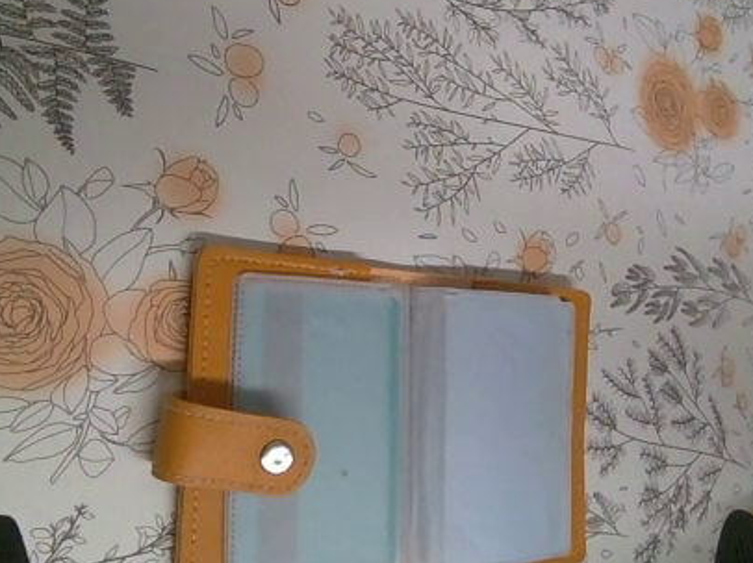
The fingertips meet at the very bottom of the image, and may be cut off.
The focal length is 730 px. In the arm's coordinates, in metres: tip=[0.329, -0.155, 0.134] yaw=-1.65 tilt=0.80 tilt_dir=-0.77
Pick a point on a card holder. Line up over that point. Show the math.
Card holder: at (421, 399)
Spot straight below the gripper: (125, 466)
Error right in the image: about 0.092 m
Error up in the image: about 0.016 m
Image right, in the arm's axes = (cos(yaw), sin(yaw)) = (cos(-1.65), sin(-1.65)) = (-0.079, -0.997)
Image up, in the arm's axes = (-sin(yaw), cos(yaw)) = (0.997, -0.079)
Move = error right * image right + error up * image up = 0.092 * (-0.079, -0.997) + 0.016 * (0.997, -0.079) = (0.009, -0.093) m
New position = tip + move = (0.329, -0.155) + (0.009, -0.093) = (0.338, -0.248) m
Distance to move = sqrt(0.009^2 + (-0.093)^2) = 0.093 m
Lined up already (within 0.02 m)? 0.093 >= 0.02, so no
